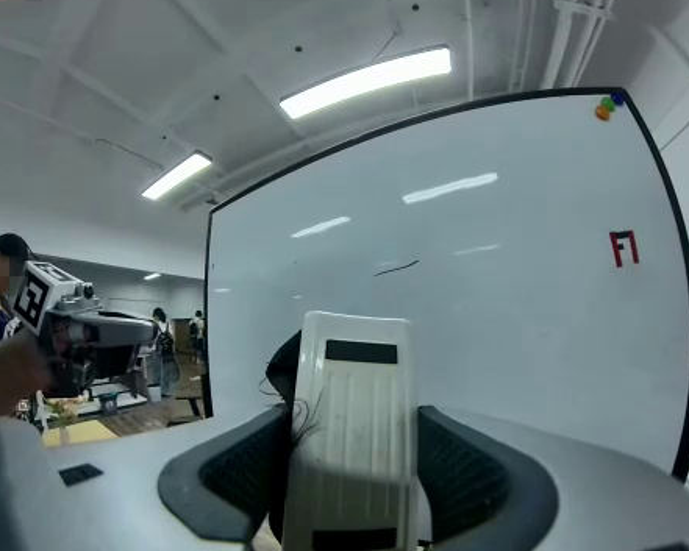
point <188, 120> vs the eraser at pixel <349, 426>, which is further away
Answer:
point <188, 120>
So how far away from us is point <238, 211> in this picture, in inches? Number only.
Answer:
28.2
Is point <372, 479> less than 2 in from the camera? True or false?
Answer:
False
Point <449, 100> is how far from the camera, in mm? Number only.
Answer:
2172
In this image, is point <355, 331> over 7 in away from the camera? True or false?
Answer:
False
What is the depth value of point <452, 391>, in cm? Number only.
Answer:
34.8
